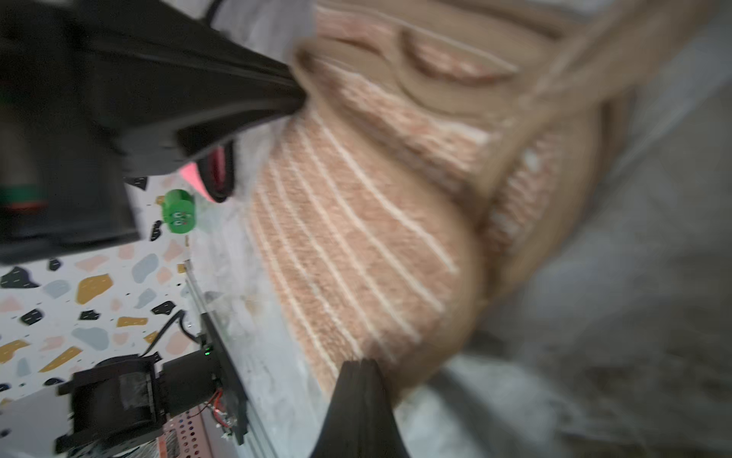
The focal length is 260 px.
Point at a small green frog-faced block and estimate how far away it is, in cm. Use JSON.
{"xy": [179, 207], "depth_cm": 40.4}
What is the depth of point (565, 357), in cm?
6.2
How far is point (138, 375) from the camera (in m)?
0.30
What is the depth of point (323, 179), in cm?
10.2
